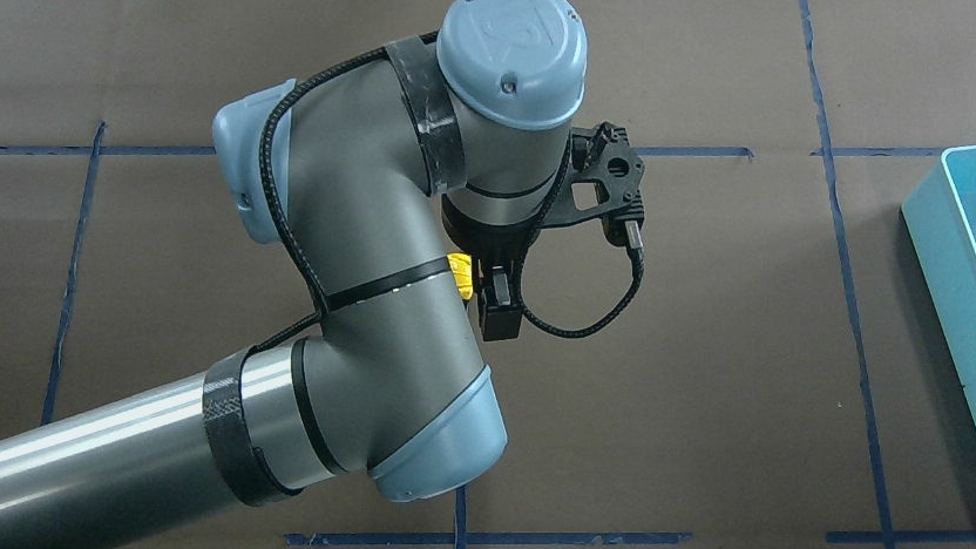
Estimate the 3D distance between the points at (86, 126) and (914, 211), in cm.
88.9
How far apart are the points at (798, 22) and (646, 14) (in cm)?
17.8
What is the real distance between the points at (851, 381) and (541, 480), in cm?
32.4
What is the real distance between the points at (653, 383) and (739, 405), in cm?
8.4
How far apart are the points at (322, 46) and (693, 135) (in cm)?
60.0
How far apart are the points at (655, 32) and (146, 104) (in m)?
0.584
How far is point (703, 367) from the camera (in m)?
0.817
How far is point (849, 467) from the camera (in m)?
0.785
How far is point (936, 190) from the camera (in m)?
0.802
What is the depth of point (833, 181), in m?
0.892
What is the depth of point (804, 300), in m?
0.844
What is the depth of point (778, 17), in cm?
97.0
